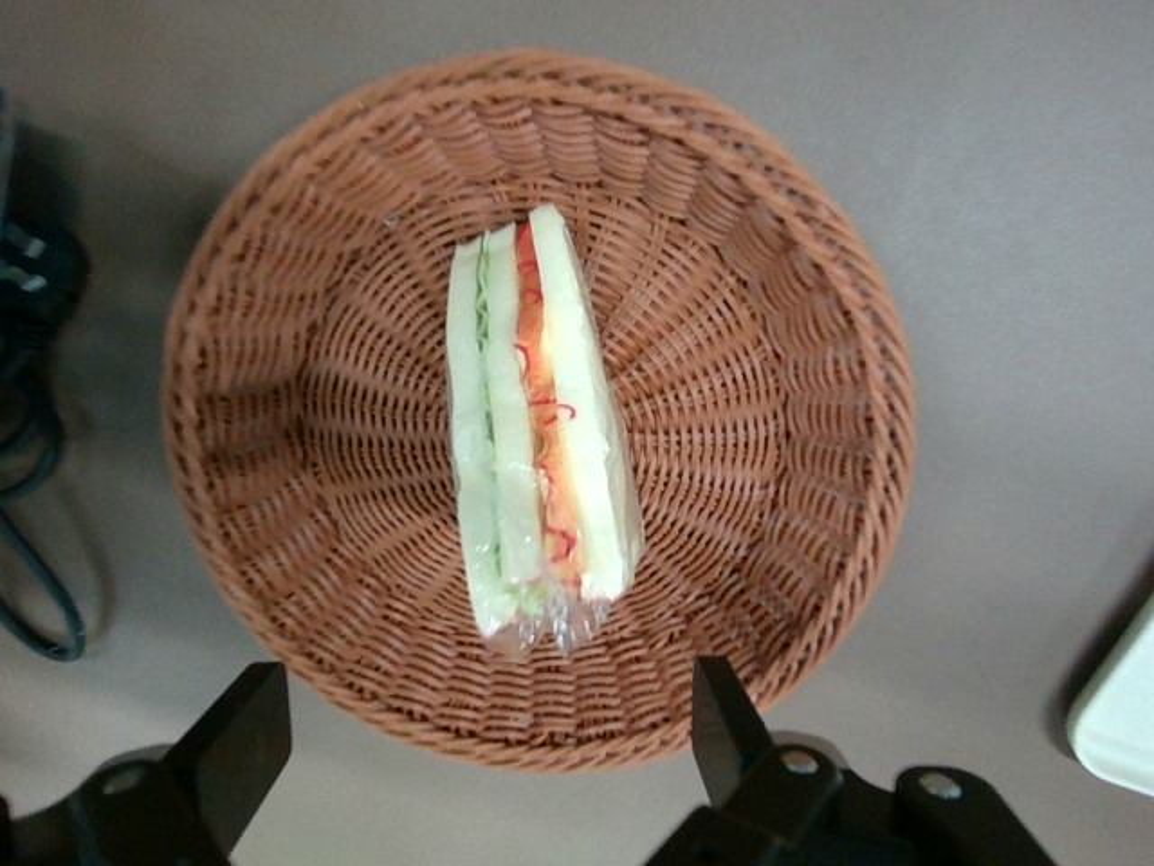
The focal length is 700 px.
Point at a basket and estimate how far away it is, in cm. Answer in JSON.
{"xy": [287, 379], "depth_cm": 30.7}
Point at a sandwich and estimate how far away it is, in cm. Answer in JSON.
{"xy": [536, 430], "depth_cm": 21.9}
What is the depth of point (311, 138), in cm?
23.9
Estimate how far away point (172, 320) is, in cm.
26.3
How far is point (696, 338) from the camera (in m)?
0.29
